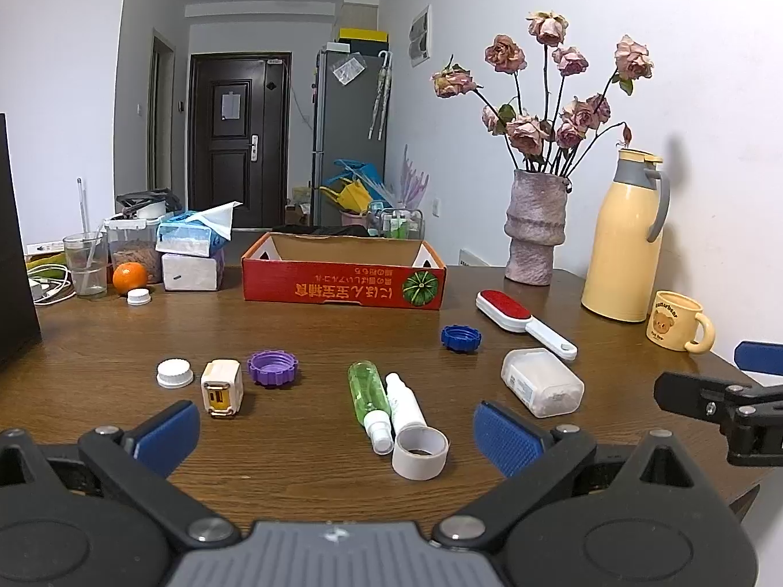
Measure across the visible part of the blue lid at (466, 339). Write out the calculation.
True size ≈ 5.5 cm
Endpoints: (440, 339), (481, 339)
Apparent size = 481 − 440 = 41 px
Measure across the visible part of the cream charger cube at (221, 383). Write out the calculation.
True size ≈ 6.0 cm
Endpoints: (219, 358), (225, 418)
Apparent size = √((225 − 219)² + (418 − 358)²) = 60 px
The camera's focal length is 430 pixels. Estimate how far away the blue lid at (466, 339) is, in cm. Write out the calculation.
Distance = focal length × true size ÷ apparent size = 430 × 5.5 ÷ 41 = 57.7 cm
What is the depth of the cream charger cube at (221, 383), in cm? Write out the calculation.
Distance = focal length × true size ÷ apparent size = 430 × 6.0 ÷ 60 = 43.0 cm
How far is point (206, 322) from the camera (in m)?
0.619
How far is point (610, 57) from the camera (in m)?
0.815
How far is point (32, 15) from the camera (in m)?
2.051
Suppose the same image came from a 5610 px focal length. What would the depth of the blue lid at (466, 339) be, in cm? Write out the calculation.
Distance = focal length × true size ÷ apparent size = 5610 × 5.5 ÷ 41 = 752.6 cm
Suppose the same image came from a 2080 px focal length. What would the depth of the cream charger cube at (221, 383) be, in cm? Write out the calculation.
Distance = focal length × true size ÷ apparent size = 2080 × 6.0 ÷ 60 = 208.0 cm
